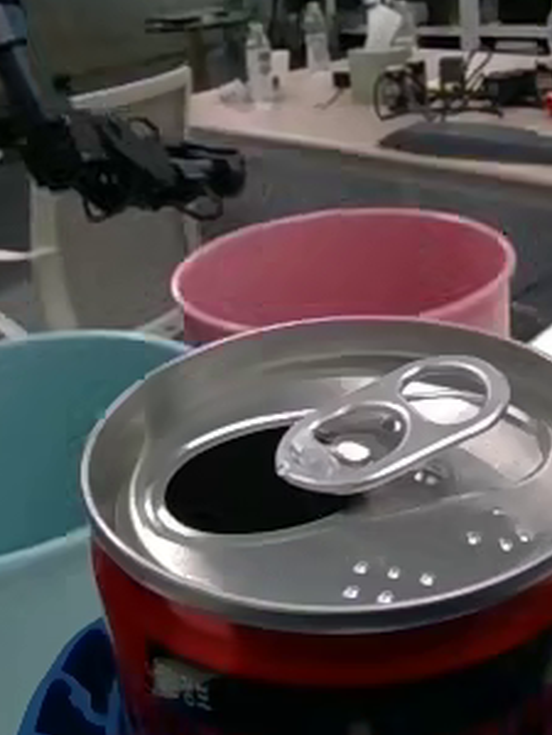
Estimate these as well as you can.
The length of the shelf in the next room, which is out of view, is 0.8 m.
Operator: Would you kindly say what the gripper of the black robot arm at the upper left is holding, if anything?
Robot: The black gripper at the upper left does not appear to be holding anything.
Operator: Can you tell me which is farther away, the surface at <150, 366> or the surface at <356, 229>?
Robot: surface at <356, 229>
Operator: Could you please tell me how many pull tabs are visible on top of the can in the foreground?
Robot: There is one pull tab on top of the can.
Operator: Depth estimate for the pink bin seen at <344, 273>, please. I need it in metres. Just the number.
Robot: 0.54
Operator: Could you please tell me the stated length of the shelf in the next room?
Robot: The stated length of the shelf in the next room is 0.8 m.
Operator: Depth reading at the surface at <334, 99>, in metres? Just the number.
Robot: 2.46
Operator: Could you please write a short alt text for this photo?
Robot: Close-up of an opened drink can in front of colourful round containers, with a robot arm and a cluttered table in the background.
